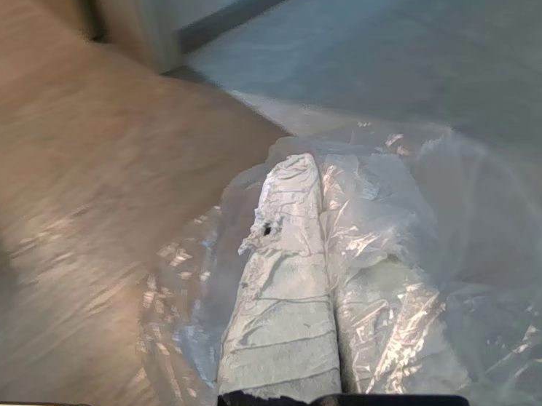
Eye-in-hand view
### Distance of the surface at column 359, row 71 from the lens? [meters]
1.26 meters.

### Please report how much more distance separates the camera from the surface at column 382, row 16 than from the surface at column 156, row 156. [meters]
0.34 meters.

### Which is at a greater distance from the camera, the surface at column 62, row 173 or the surface at column 6, row 97?
The surface at column 6, row 97.

### The surface at column 85, row 14 is less than 3.3 meters from camera, true?
Yes.

### Estimate the camera's range to the surface at column 524, row 74. [meters]
1.23 meters.

